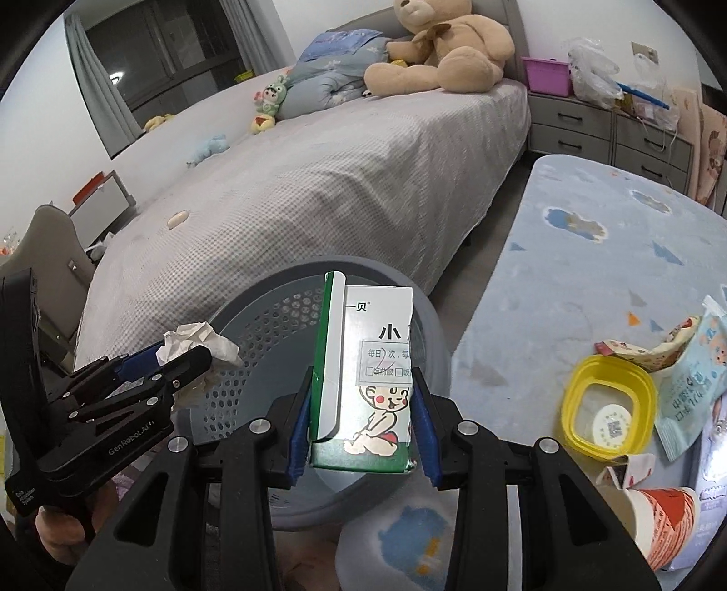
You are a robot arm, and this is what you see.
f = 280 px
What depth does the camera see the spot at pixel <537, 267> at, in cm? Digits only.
22.9

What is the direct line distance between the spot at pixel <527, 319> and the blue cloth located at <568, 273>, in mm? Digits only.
77

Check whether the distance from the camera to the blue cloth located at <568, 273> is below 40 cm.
Yes.

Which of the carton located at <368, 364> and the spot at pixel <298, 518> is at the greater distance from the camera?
spot at pixel <298, 518>

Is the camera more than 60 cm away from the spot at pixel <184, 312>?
No.

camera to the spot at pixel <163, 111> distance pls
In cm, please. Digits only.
148.9

